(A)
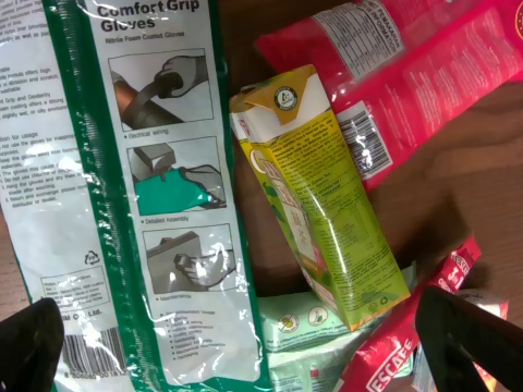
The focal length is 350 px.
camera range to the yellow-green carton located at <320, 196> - 17.2 centimetres
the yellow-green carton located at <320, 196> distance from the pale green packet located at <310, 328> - 9.4 centimetres
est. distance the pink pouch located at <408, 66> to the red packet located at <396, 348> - 16.8 centimetres
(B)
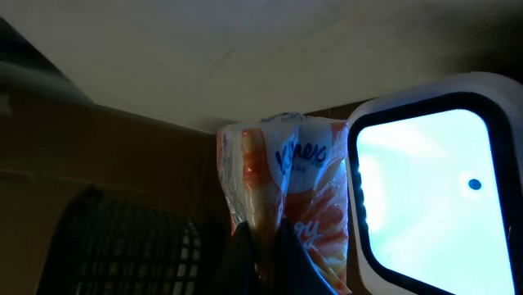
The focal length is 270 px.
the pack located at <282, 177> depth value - 8.8 centimetres
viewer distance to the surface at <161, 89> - 43.1 centimetres
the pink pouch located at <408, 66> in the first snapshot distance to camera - 19.5 centimetres
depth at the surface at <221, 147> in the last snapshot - 11.1 centimetres
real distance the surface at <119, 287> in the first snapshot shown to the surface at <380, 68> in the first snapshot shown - 18.9 centimetres
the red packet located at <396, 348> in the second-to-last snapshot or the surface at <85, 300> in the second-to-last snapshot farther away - the red packet located at <396, 348> in the second-to-last snapshot
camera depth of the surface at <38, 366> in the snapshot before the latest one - 8.1 centimetres
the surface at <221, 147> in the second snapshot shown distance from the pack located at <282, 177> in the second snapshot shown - 3.4 centimetres
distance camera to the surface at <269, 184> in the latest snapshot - 8.6 centimetres
